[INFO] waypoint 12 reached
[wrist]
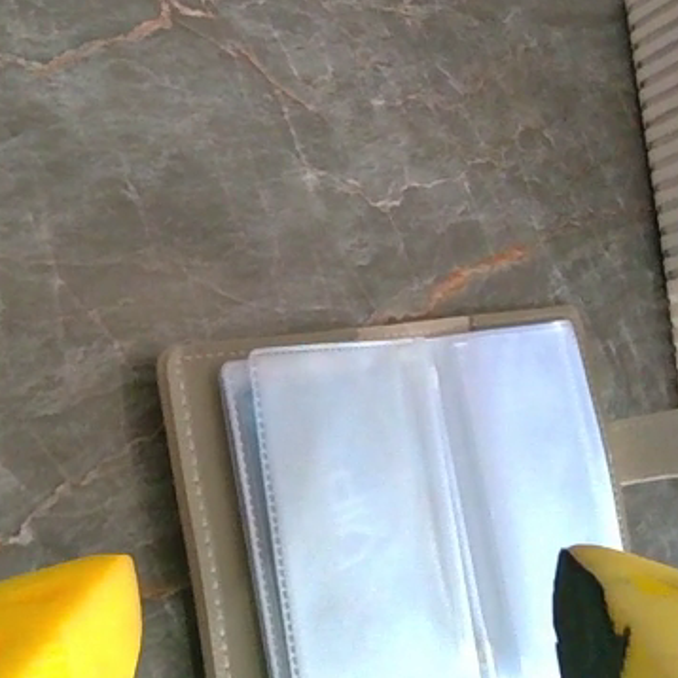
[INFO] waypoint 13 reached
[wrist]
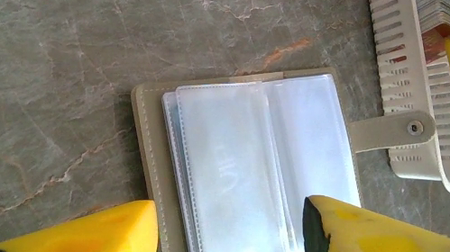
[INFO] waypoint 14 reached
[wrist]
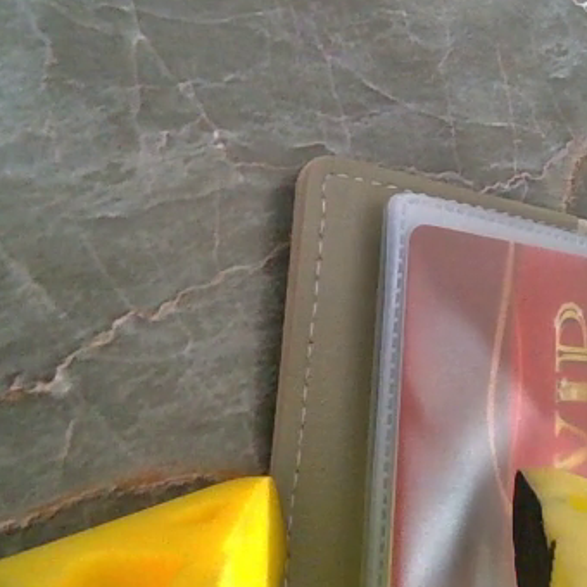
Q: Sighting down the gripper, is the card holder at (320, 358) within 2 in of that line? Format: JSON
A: {"value": true}
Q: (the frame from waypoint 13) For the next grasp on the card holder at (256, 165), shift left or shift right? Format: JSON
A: {"value": "right"}
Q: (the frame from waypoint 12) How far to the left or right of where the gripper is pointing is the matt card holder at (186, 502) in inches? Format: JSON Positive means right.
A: {"right_in": -1.2}
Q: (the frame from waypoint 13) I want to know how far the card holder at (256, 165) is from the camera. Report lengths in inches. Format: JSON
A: {"value_in": 6.9}
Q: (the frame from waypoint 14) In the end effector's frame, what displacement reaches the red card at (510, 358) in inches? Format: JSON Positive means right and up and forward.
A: {"right_in": 0.6, "up_in": 0.5, "forward_in": 0.7}
